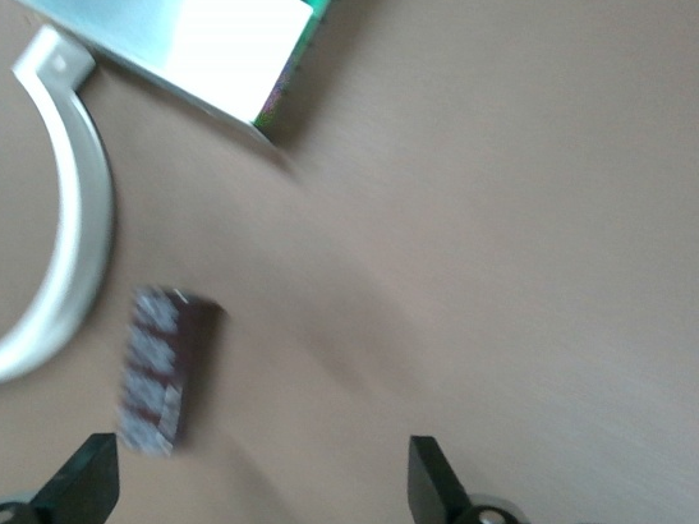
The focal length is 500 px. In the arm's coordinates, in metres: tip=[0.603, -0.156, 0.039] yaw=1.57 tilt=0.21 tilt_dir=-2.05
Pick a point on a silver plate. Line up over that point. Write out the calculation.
Silver plate: at (175, 27)
Going straight down, the gripper lands at: (288, 424)
Gap right in the image ≈ -0.031 m
Gap up in the image ≈ 0.152 m
Image right, in the arm's axes = (cos(yaw), sin(yaw)) = (cos(1.57), sin(1.57)) = (0.001, 1.000)
Image up, in the arm's axes = (-sin(yaw), cos(yaw)) = (-1.000, 0.001)
Move = gap right × image right + gap up × image up = -0.031 × (0.001, 1.000) + 0.152 × (-1.000, 0.001) = (-0.152, -0.031) m
Target = tip + move = (0.603, -0.156) + (-0.152, -0.031) = (0.451, -0.187) m
Distance to move = √((-0.152)² + (-0.031)²) = 0.155 m
Already lined up (within 0.02 m)? 0.155 ≥ 0.02, so no
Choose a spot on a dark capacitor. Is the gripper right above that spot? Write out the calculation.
Dark capacitor: at (162, 366)
Going straight down, the gripper lands at: (288, 424)
Gap right in the image ≈ -0.044 m
Gap up in the image ≈ 0.028 m
Image right, in the arm's axes = (cos(yaw), sin(yaw)) = (cos(1.57), sin(1.57)) = (0.001, 1.000)
Image up, in the arm's axes = (-sin(yaw), cos(yaw)) = (-1.000, 0.001)
Move = gap right × image right + gap up × image up = -0.044 × (0.001, 1.000) + 0.028 × (-1.000, 0.001) = (-0.028, -0.044) m
Target = tip + move = (0.603, -0.156) + (-0.028, -0.044) = (0.575, -0.200) m
Distance to move = √((-0.028)² + (-0.044)²) = 0.052 m
Lined up (within 0.02 m)? 0.052 ≥ 0.02, so no
